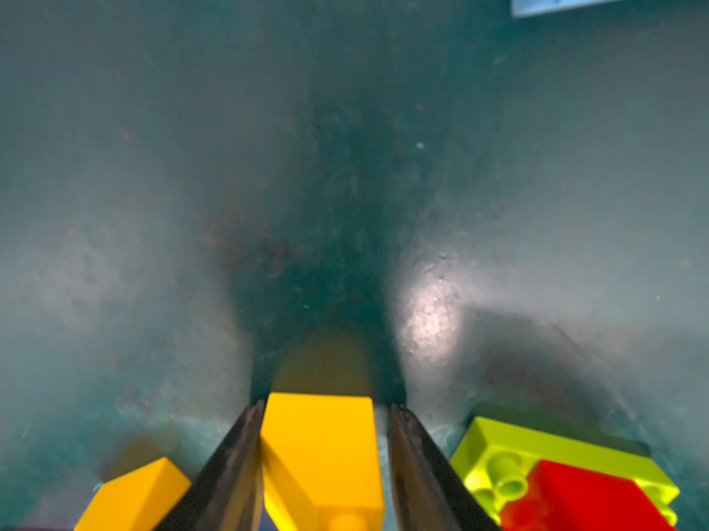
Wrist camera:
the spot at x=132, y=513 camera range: 8.4 centimeters
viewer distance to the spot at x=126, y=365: 8.3 centimeters
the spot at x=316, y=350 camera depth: 8.4 centimeters
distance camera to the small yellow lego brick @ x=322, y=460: 7.5 centimeters
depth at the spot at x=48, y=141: 6.0 centimeters
